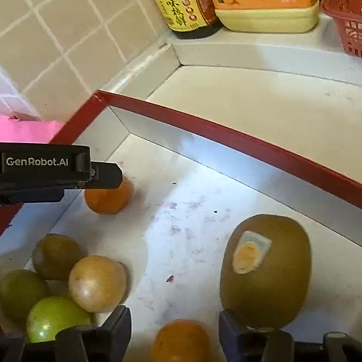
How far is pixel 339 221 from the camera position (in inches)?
7.28

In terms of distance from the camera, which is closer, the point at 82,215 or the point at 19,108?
the point at 82,215

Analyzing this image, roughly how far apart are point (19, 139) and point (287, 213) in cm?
31.1

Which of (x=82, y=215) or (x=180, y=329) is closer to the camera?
(x=180, y=329)

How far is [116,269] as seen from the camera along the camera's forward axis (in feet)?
0.740

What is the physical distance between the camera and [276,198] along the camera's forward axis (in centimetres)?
22.6

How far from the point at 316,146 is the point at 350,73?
0.126 meters

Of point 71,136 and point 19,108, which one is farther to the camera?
point 19,108

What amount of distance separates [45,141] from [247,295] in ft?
0.967

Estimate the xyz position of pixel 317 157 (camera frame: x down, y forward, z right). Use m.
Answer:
(-0.027, 0.301, 0.134)

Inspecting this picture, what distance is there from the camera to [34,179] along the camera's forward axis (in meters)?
0.149

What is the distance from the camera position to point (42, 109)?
36.6 centimetres

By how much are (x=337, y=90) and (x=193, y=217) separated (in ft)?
0.839

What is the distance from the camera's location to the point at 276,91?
1.275 feet

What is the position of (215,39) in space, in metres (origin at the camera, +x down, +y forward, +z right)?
(-0.211, 0.445, 0.050)

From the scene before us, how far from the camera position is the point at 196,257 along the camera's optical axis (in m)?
0.231

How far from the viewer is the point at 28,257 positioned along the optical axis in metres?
0.300

